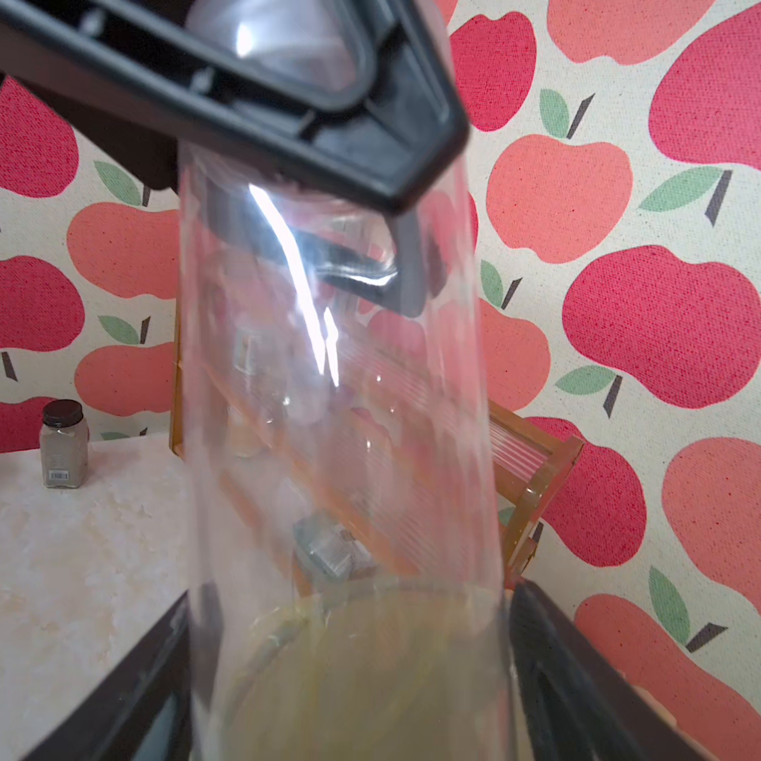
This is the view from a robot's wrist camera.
Need depth of the jar located at [63, 432] from the camera.

536 mm

How big is the jar located at [63, 432] along its longest side?

112 mm

